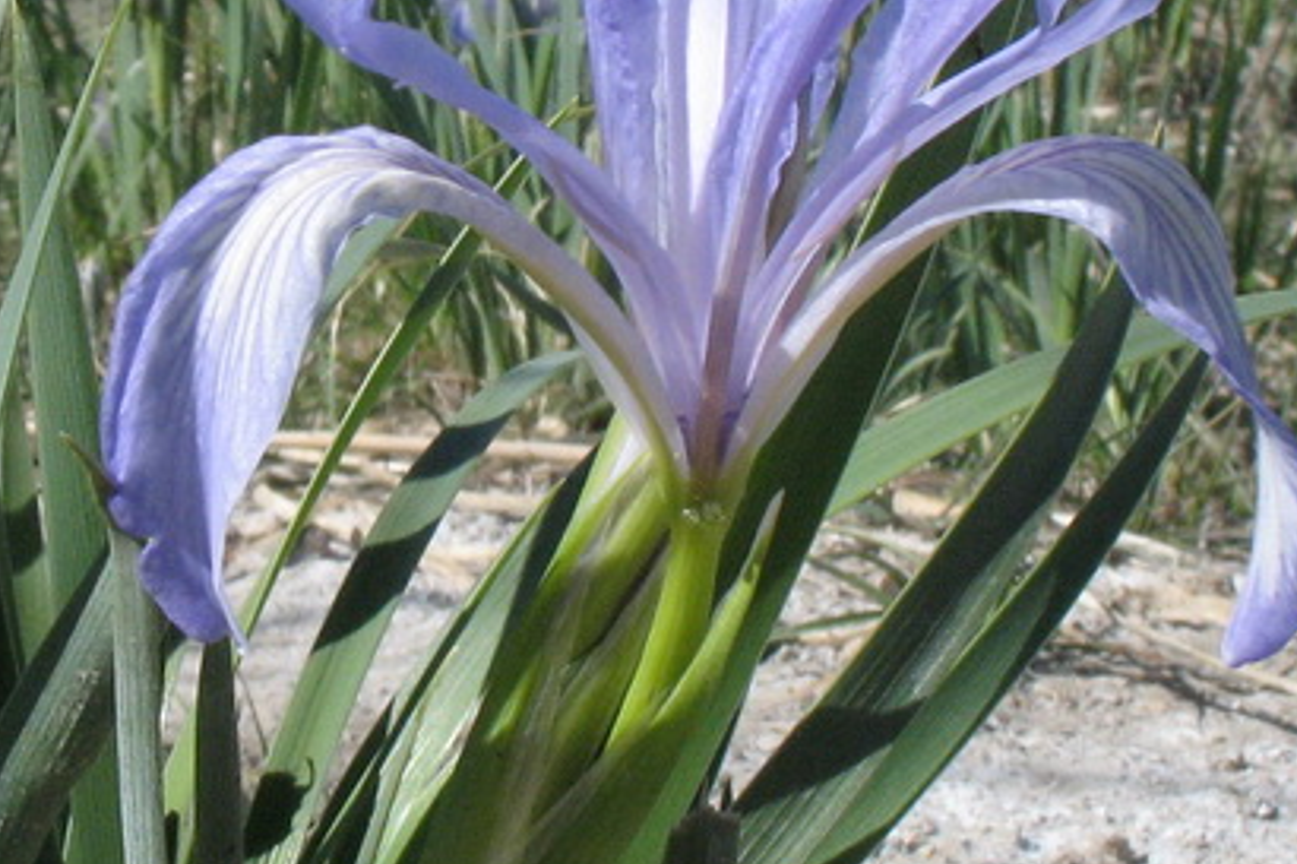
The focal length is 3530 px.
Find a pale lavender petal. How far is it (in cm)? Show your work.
Position in the image: (264, 327)
Edge pixels: (105, 463), (482, 185)
Size in pixels = √((482 - 105)² + (463 - 185)²) = 468 px
Real size ≈ 2.2 cm
Depth = focal length × real size / size in pixels = 3530 × 2.2 / 468 = 16.6 cm
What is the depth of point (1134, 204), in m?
0.18
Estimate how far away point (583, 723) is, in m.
0.18
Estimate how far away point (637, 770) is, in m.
0.17
